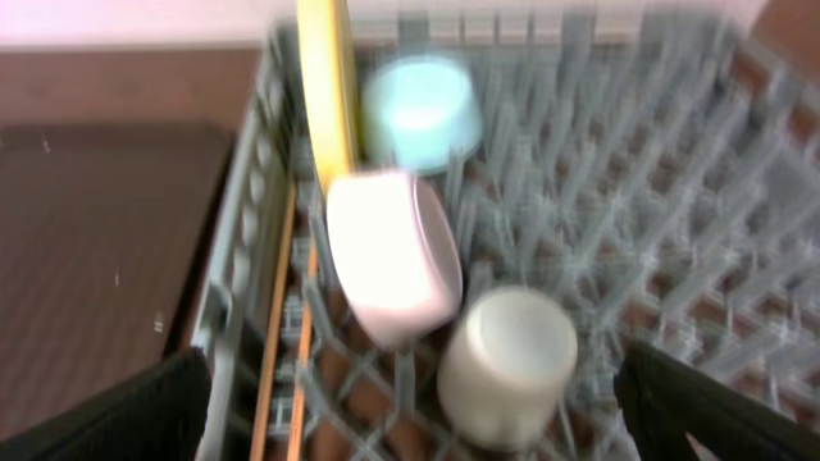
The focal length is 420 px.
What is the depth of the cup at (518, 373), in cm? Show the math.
Actual span: about 6.4 cm
Edge pixels: (449, 339), (562, 395)
Apparent span = sqrt((562 - 449)^2 + (395 - 339)^2) = 126 px
Distance = focal length * actual span / apparent span = 420 * 6.4 / 126 = 21.3 cm
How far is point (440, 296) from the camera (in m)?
0.237
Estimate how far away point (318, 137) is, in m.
0.254
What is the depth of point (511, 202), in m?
0.364
